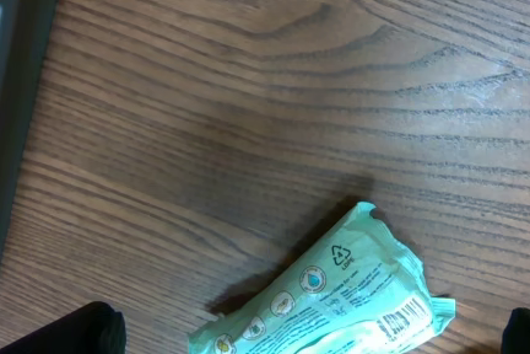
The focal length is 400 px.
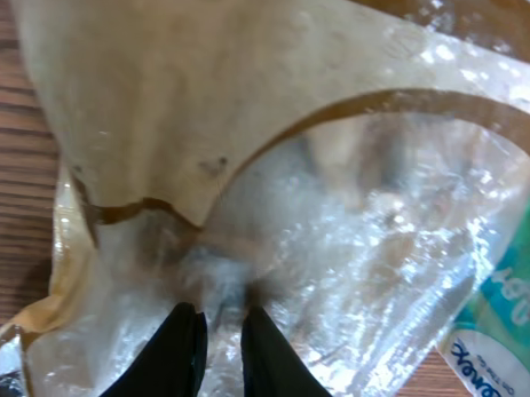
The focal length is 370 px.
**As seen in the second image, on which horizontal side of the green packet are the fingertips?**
left

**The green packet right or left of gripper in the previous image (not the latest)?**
right

